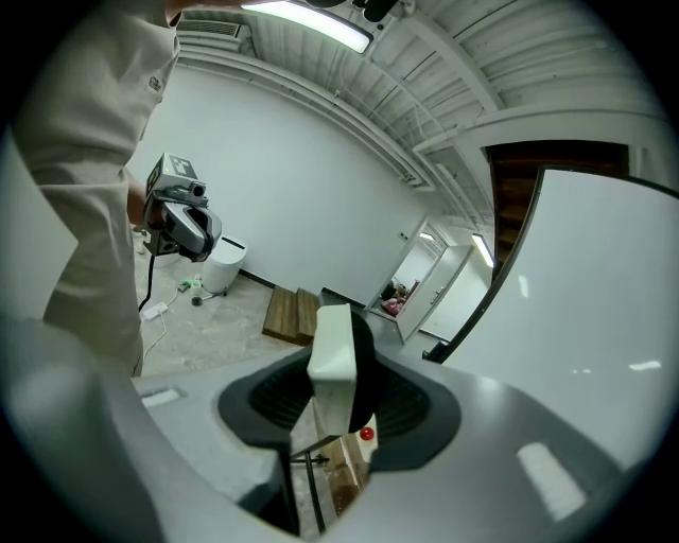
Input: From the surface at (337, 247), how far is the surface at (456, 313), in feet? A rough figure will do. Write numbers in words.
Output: Eleven feet
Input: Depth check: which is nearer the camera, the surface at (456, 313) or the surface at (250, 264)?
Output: The surface at (250, 264)
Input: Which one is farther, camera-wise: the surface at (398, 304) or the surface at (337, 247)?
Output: The surface at (398, 304)
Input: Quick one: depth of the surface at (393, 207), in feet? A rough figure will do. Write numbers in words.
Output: Eight feet
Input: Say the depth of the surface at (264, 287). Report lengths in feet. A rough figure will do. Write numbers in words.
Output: Seven feet
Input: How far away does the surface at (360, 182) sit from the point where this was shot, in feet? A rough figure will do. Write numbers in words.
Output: Seven feet
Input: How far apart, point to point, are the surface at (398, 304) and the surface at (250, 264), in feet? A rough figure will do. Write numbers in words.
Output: Eleven feet
